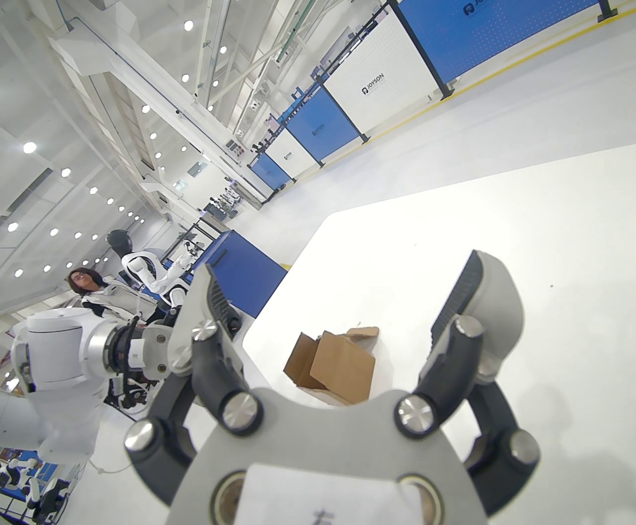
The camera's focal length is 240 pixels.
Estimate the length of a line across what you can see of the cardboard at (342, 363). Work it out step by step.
Physical size: about 13.8 cm
Opposite edges: (289, 357), (373, 368)
Apparent size = sqrt((373 - 289)^2 + (368 - 357)^2) = 85 px
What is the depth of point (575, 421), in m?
0.202
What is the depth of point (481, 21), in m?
2.053
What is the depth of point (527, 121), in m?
1.556
